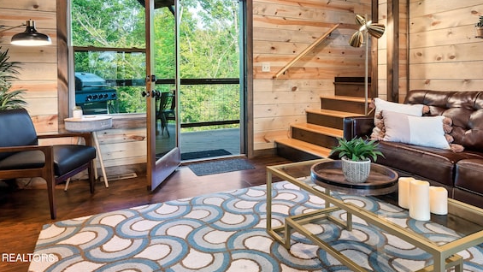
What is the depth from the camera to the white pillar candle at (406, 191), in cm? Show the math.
Opposite edges: (408, 177), (401, 207)
True size across the line of sight ~ 15.3 cm
Size in the image = sqrt((408 - 401)**2 + (207 - 177)**2) = 31 px
Focal length ~ 320 px
Depth = focal length * true size / size in the image = 320 * 15.3 / 31 = 157.9 cm
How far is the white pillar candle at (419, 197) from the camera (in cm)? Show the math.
Opposite edges: (420, 180), (419, 220)
True size across the line of sight ~ 18.2 cm
Size in the image = sqrt((420 - 419)**2 + (220 - 180)**2) = 40 px
Depth = focal length * true size / size in the image = 320 * 18.2 / 40 = 145.6 cm
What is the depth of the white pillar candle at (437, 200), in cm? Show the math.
Opposite edges: (438, 186), (438, 215)
True size across the line of sight ~ 13.1 cm
Size in the image = 215 - 186 = 29 px
Depth = focal length * true size / size in the image = 320 * 13.1 / 29 = 144.6 cm
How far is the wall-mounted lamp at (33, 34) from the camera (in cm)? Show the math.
Opposite edges: (10, 40), (51, 40)
True size across the line of sight ~ 35.1 cm
Size in the image = 51 - 10 = 41 px
Depth = focal length * true size / size in the image = 320 * 35.1 / 41 = 274.0 cm
